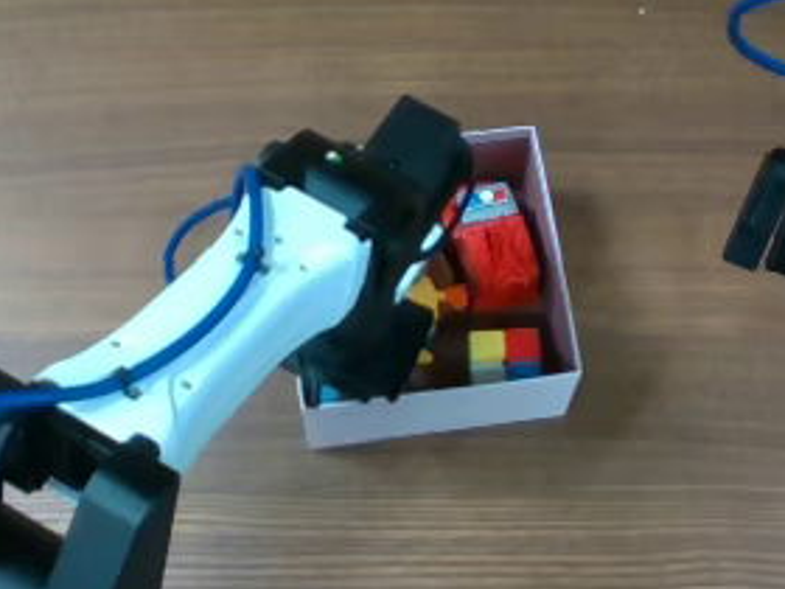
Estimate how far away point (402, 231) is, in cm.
62.0
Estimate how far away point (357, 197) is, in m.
0.606
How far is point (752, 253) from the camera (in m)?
0.728
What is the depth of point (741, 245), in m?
0.728
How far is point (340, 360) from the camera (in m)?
0.767
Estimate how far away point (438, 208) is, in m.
0.719
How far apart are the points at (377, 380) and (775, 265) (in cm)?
24.1
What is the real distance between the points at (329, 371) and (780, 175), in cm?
28.5
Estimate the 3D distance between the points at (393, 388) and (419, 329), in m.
0.042
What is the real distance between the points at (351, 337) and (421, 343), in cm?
7.1
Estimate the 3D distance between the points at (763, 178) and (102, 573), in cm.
44.5
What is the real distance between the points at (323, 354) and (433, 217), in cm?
10.9
